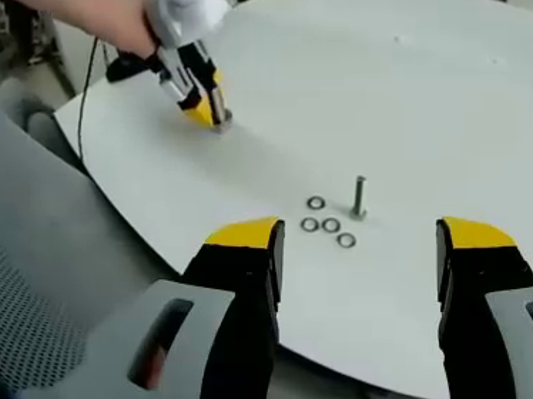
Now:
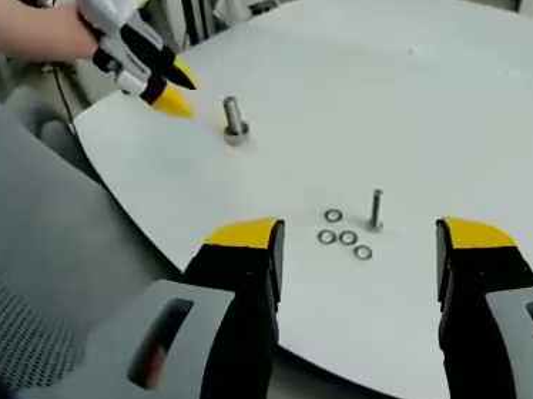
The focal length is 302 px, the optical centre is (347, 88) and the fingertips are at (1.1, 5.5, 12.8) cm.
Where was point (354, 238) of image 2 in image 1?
[337, 226]
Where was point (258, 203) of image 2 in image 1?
[244, 194]
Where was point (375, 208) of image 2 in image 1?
[358, 195]
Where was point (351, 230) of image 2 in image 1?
[333, 217]
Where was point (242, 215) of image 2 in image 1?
[234, 211]
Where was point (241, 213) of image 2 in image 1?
[229, 205]
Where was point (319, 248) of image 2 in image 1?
[303, 236]
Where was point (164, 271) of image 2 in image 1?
[153, 265]
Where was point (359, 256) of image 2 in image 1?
[342, 244]
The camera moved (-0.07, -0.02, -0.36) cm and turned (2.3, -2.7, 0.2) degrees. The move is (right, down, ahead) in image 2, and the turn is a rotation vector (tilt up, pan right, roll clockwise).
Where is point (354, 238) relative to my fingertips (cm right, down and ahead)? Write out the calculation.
Match in image 1: (337, 226)
Lens distortion: too large to triangulate
Depth by eye ≈ 27.9 cm
Right of the camera ≈ 0.6 cm
Down from the camera ≈ 15.2 cm
Offset = (right, down, depth) − fingertips = (0.6, 15.2, 27.9) − (1.1, 5.5, 12.8) = (-0.5, 9.7, 15.1) cm
Between the fingers? no
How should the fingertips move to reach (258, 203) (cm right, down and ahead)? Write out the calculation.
Match in image 1: (244, 194)
Lens distortion: too large to triangulate
Depth by eye ≈ 31.3 cm
Right of the camera ≈ -10.1 cm
Down from the camera ≈ 13.0 cm
Offset = (right, down, depth) − fingertips = (-10.1, 13.0, 31.3) − (1.1, 5.5, 12.8) = (-11.2, 7.5, 18.5) cm
Between the fingers? no
